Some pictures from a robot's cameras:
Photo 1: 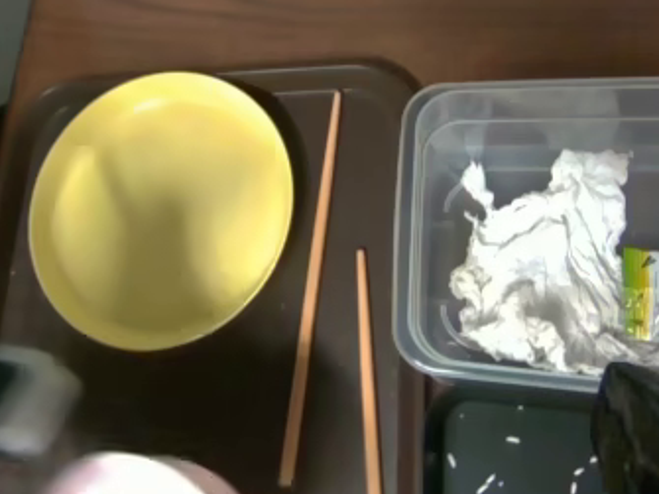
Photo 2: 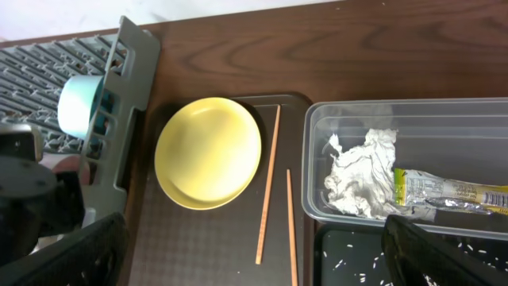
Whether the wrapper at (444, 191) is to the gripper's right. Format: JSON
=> {"result": true}
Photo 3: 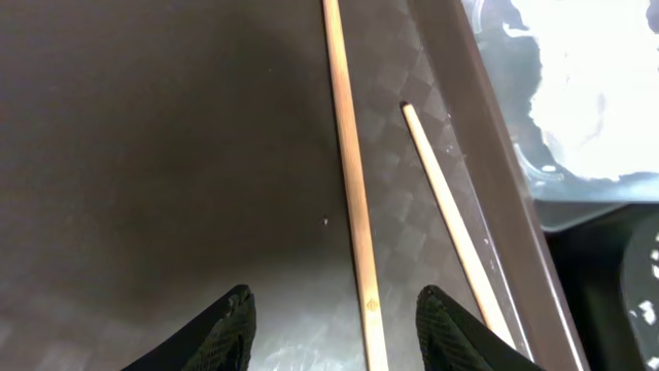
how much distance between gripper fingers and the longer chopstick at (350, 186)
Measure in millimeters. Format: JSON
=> {"result_mm": 54}
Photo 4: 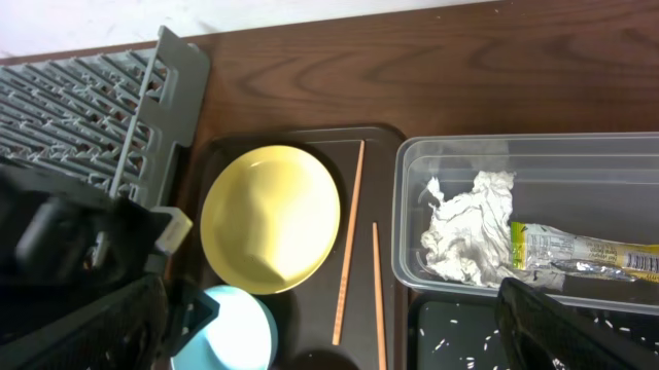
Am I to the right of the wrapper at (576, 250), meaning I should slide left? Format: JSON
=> {"result": false}
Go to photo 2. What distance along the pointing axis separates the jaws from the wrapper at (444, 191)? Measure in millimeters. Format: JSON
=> {"result_mm": 179}
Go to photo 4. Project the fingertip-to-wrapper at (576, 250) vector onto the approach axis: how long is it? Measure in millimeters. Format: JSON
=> {"result_mm": 182}
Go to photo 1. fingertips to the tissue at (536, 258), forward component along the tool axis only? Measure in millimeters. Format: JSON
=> {"result_mm": 220}
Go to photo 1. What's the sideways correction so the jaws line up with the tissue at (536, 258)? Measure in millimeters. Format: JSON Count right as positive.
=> {"right_mm": 140}
